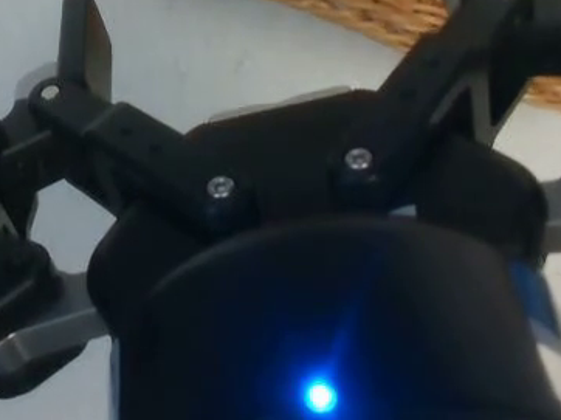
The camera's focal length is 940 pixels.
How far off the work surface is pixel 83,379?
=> Its height is 0.000 m.
